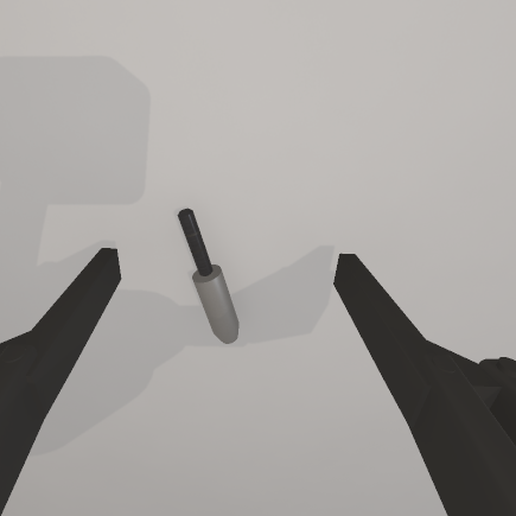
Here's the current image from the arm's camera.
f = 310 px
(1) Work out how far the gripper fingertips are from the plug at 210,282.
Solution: 1.0 centimetres
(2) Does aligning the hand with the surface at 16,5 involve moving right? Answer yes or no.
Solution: No
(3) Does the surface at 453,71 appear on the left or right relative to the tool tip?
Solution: Right
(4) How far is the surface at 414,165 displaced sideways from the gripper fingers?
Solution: 7.1 centimetres to the right
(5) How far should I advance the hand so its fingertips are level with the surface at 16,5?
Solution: 1.1 centimetres
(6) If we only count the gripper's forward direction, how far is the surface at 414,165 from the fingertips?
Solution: 1.2 centimetres
